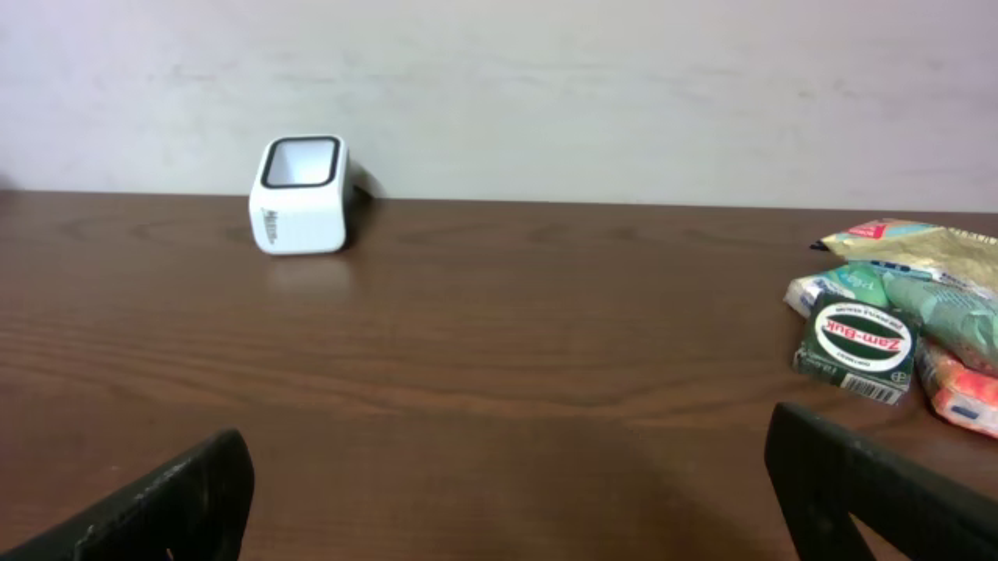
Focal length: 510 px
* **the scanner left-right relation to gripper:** Left.
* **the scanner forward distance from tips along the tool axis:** 384 mm.
